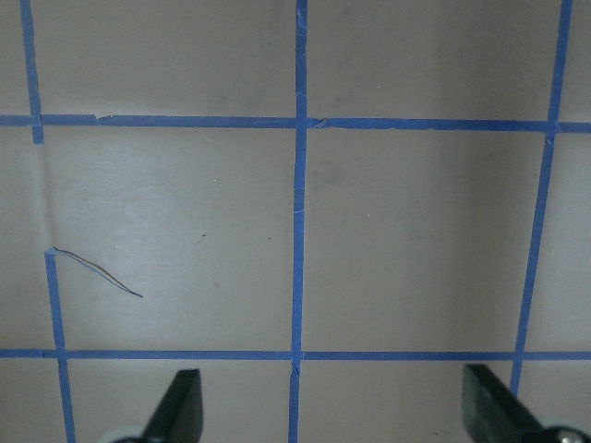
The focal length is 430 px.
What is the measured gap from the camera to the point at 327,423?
1.559 feet

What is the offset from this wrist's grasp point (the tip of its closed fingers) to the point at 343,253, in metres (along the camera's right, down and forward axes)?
(0.034, -0.026, 0.271)

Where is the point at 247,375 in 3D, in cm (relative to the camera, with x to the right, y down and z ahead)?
(-5.4, 16.5, 46.0)

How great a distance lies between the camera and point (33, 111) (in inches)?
15.56

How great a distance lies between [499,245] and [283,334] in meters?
0.238

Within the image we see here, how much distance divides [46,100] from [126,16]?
0.107 metres

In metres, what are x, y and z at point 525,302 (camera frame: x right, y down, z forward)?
(0.238, 0.084, 0.447)

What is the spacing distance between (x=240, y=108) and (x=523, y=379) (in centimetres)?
41.4

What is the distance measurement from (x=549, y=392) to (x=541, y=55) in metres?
0.355

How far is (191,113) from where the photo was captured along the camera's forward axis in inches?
15.68

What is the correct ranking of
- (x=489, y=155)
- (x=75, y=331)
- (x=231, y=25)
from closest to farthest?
(x=231, y=25), (x=489, y=155), (x=75, y=331)

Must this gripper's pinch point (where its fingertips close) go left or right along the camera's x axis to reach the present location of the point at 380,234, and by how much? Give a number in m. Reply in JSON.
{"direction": "right", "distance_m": 0.071}

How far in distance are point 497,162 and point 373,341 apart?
0.716 feet

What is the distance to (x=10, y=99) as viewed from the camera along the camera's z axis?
1.288ft

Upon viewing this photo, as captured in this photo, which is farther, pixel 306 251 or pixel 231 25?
pixel 306 251

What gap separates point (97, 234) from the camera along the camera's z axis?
42.3 centimetres

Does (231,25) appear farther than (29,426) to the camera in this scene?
No

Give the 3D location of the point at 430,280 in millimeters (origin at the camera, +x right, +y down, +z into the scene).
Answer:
(136, 60, 439)

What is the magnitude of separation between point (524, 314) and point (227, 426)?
34.1cm

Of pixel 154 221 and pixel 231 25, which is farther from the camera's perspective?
pixel 154 221

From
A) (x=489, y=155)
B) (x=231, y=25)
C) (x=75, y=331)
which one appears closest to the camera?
(x=231, y=25)

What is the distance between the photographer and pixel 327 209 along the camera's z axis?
421 mm

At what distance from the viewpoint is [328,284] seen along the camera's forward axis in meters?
0.439

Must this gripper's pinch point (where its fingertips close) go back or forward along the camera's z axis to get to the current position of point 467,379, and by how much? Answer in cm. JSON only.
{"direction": "back", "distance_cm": 2.0}

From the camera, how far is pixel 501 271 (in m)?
0.439

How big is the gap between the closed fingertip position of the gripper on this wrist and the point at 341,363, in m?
0.315

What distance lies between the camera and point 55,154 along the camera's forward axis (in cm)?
40.4
